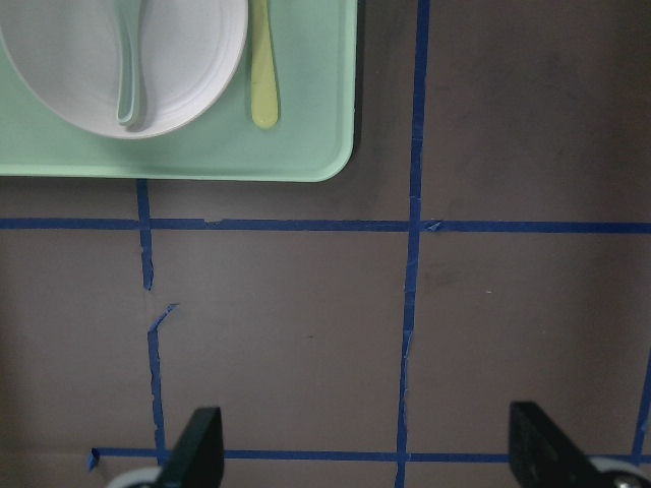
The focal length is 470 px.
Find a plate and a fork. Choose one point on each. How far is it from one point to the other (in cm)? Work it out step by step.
Plate: pixel (192, 61), depth ≈ 39.0 cm
Fork: pixel (262, 61), depth ≈ 39.1 cm
Gap across the image ≈ 5.8 cm
Depth gap = 39.1 − 39.0 = 0.1 cm
Total distance = √(gap across the image² + depth gap²) = √(5.8² + 0.1²) = 5.8 cm
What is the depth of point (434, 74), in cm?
39.7
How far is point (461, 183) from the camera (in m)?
0.418
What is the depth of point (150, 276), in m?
0.439
